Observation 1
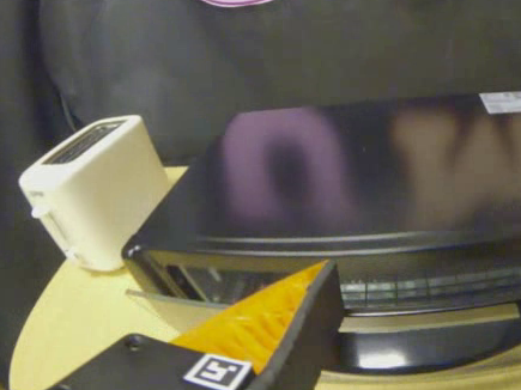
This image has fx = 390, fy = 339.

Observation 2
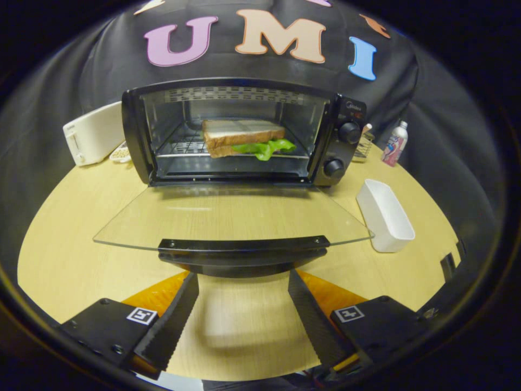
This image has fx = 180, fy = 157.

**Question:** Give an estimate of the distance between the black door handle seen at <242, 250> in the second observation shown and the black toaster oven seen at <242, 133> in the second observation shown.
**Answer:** approx. 17.7cm

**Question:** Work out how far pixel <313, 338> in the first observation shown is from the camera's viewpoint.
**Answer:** approx. 12.0cm

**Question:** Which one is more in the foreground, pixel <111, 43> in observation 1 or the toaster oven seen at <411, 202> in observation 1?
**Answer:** the toaster oven seen at <411, 202> in observation 1

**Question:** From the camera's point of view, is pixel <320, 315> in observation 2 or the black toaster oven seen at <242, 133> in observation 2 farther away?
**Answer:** the black toaster oven seen at <242, 133> in observation 2

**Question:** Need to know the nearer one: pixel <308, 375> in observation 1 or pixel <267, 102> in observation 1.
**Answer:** pixel <308, 375> in observation 1

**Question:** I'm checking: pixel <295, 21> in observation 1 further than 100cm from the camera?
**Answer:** nope

